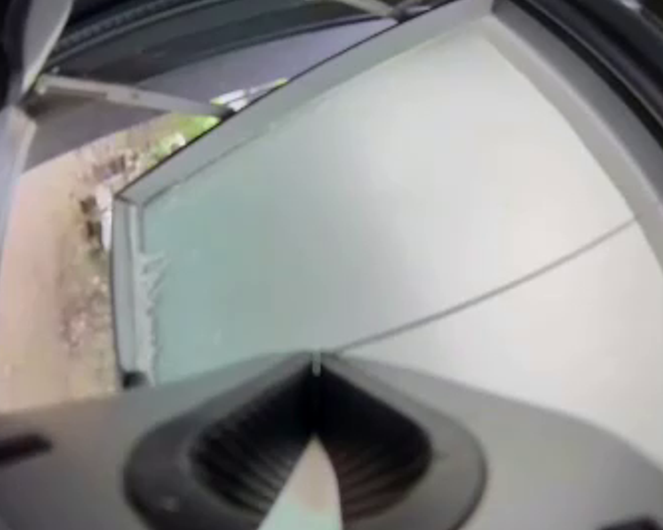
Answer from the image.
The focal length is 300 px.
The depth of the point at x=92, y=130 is 0.421 m.
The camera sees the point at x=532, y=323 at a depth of 0.288 m.
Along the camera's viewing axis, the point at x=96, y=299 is 1.365 m out.
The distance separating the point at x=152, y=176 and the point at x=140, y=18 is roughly 0.296 m.
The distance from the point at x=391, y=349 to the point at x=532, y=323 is 0.153 m.
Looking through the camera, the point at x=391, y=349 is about 0.335 m away.
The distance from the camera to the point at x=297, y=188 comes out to 0.416 m.
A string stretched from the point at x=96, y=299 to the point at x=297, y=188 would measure 1.567 m.
